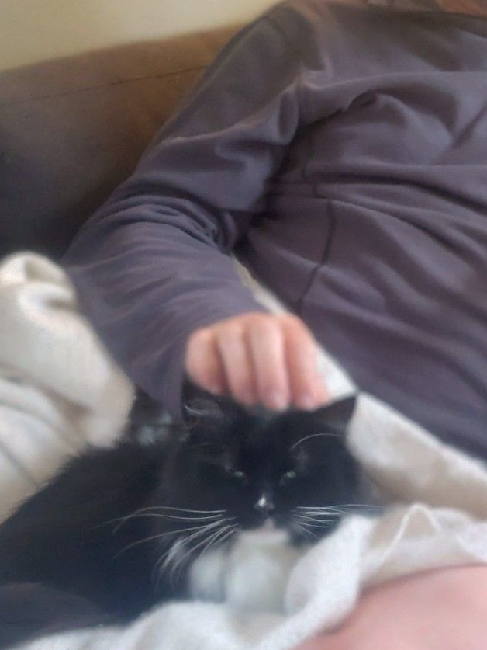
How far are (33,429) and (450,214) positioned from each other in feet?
1.33

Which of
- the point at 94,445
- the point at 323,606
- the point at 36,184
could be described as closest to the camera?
the point at 323,606

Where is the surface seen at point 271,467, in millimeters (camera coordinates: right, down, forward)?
(21, 101, 686)

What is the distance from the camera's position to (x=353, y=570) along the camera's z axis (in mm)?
607

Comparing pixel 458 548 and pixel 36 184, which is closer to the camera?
pixel 458 548

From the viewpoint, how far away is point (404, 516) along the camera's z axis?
2.13ft

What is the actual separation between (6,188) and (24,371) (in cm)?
23

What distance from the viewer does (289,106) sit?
89 centimetres

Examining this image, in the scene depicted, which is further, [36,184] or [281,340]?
[36,184]

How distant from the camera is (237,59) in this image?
95cm

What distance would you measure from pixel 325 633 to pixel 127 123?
609mm

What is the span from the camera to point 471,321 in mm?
841

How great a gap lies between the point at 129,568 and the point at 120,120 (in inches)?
19.7

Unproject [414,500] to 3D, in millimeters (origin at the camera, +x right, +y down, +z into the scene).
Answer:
(129, 132, 720)

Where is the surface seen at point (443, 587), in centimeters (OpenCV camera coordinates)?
(13, 17, 60)

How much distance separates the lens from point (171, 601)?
2.21ft

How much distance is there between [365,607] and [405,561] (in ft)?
0.14

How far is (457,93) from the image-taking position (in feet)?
2.95

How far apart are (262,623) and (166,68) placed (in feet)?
2.22

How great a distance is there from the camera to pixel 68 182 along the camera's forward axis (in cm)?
98

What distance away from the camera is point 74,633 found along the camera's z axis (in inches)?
24.8

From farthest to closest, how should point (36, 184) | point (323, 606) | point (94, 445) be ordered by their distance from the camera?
point (36, 184) → point (94, 445) → point (323, 606)

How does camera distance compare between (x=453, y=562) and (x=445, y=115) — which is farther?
(x=445, y=115)
